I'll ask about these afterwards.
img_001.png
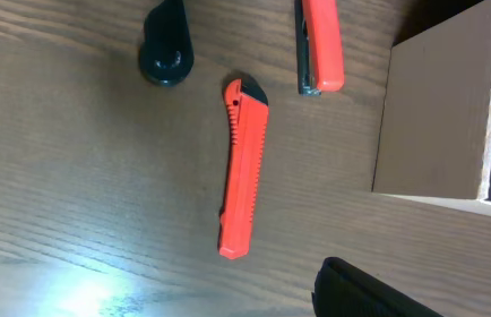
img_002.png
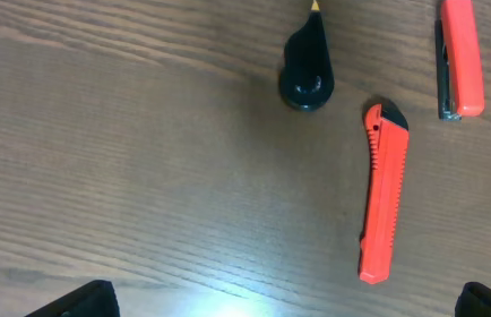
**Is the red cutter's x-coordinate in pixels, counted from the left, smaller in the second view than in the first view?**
no

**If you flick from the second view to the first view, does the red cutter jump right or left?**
left

